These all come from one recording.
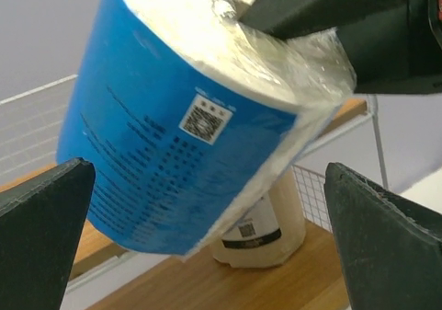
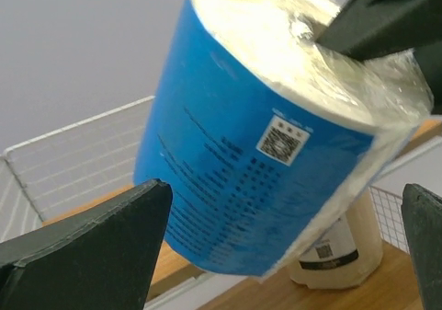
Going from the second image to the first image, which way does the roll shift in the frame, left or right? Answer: left
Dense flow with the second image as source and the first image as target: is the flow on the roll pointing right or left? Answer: left
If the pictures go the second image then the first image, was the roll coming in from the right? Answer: yes
